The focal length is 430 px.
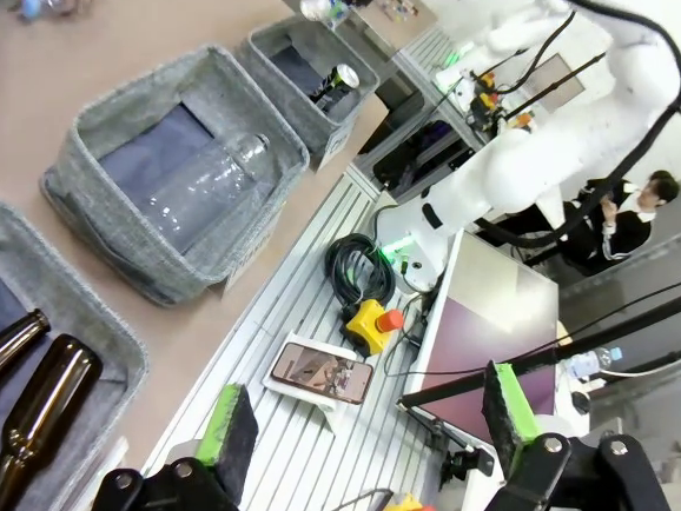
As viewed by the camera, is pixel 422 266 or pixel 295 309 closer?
pixel 295 309

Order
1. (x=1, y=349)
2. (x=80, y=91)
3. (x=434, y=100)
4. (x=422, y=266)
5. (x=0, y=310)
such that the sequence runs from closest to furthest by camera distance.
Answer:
(x=1, y=349) < (x=0, y=310) < (x=80, y=91) < (x=422, y=266) < (x=434, y=100)

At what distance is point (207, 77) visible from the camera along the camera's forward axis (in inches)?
21.39

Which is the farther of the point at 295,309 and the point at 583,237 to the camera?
the point at 583,237

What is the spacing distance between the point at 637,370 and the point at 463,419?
0.84 m

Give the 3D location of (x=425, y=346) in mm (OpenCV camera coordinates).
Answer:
(177, 188, 858)

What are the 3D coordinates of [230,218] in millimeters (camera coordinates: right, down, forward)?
(-144, -49, 546)

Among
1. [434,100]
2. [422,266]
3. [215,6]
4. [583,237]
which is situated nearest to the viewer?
[215,6]

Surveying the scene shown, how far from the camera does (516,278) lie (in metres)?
1.12

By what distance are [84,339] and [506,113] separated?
2.29 metres

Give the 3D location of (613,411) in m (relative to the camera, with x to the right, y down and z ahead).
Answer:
(1.880, 1.058, 2.378)

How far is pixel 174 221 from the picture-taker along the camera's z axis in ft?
1.60

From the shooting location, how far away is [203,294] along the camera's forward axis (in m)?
0.48

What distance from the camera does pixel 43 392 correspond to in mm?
280

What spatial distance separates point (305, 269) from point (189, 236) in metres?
0.33

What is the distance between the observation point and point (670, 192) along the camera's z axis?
7.191ft

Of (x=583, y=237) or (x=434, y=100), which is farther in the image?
(x=583, y=237)

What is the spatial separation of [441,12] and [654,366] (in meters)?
2.72

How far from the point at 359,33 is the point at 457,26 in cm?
142.5

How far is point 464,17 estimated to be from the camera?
8.792ft

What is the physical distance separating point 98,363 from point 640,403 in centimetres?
309.7

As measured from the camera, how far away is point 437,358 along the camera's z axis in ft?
2.79

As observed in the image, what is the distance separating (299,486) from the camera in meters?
0.59
